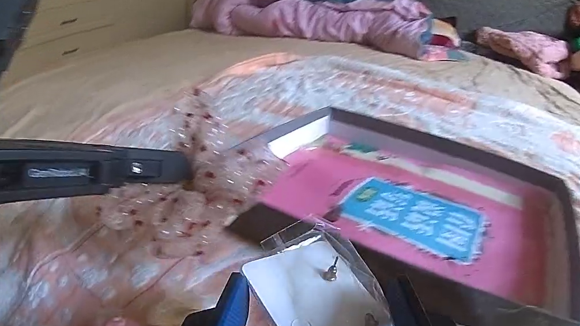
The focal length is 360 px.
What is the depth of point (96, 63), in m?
0.905
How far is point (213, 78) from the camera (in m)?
0.670
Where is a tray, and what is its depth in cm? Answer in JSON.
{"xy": [490, 255], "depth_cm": 26.0}
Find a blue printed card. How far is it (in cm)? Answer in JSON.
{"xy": [432, 224], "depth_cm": 28.8}
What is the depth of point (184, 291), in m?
0.212
